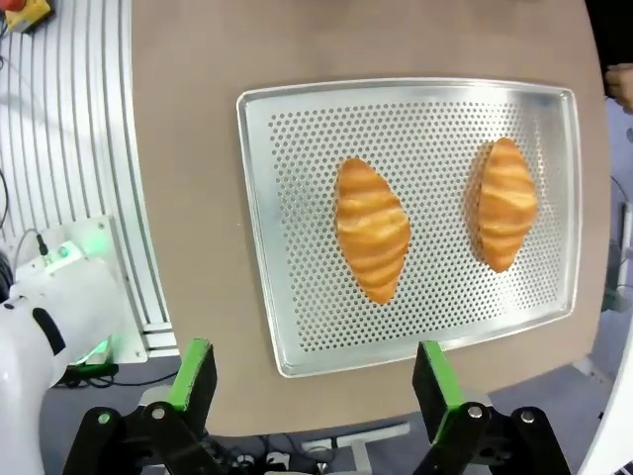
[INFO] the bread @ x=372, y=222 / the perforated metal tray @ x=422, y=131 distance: 11.9 cm.
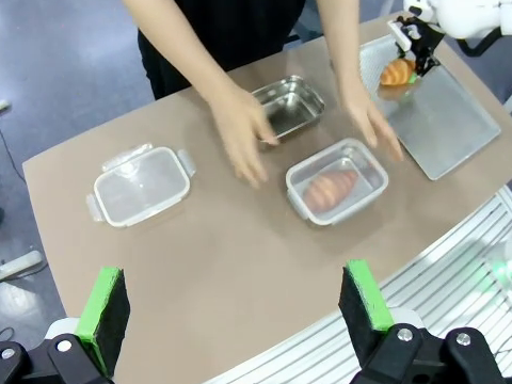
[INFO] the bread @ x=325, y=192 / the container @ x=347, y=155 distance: 11.3 cm.
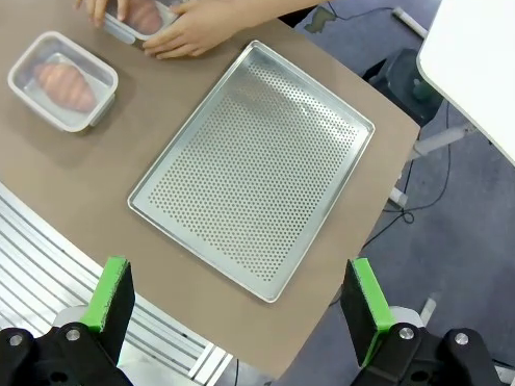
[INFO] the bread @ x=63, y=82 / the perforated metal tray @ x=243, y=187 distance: 38.6 cm.
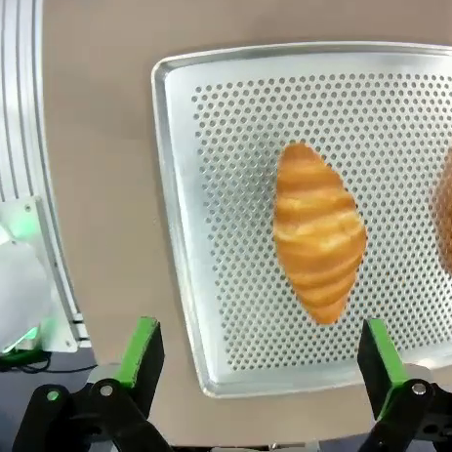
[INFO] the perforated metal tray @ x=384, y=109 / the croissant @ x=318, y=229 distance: 11.8 cm.
